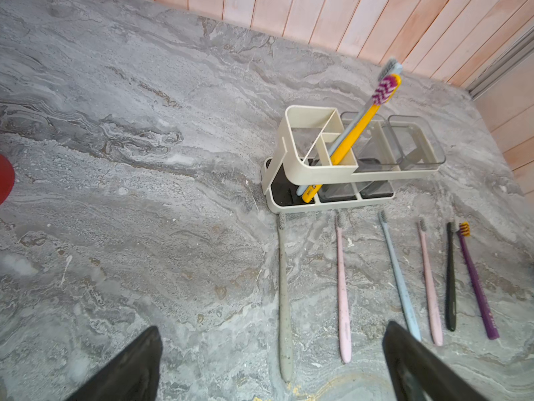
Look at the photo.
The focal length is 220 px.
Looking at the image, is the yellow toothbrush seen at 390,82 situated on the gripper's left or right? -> Should be right.
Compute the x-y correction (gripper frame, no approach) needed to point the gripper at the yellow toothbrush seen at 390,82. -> It's 0.098 meters right and 0.089 meters up.
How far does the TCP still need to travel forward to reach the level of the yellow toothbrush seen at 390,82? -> Roughly 0.145 meters.
